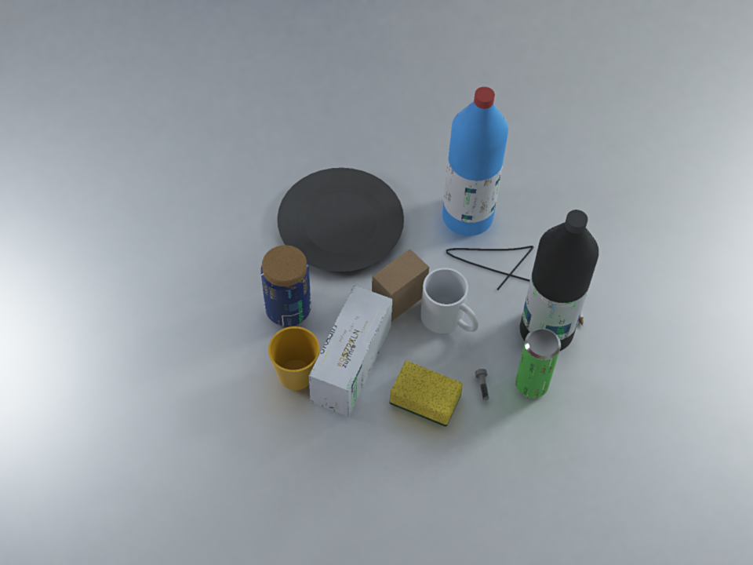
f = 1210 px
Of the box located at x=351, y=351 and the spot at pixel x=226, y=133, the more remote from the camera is the spot at pixel x=226, y=133.
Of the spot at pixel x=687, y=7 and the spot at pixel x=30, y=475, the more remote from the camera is the spot at pixel x=687, y=7.
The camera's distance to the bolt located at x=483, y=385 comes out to 1.89m.
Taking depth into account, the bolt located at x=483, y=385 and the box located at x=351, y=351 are 0.22m apart.
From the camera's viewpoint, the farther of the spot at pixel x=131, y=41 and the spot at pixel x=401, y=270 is the spot at pixel x=131, y=41.
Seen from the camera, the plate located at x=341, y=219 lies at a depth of 2.06m.
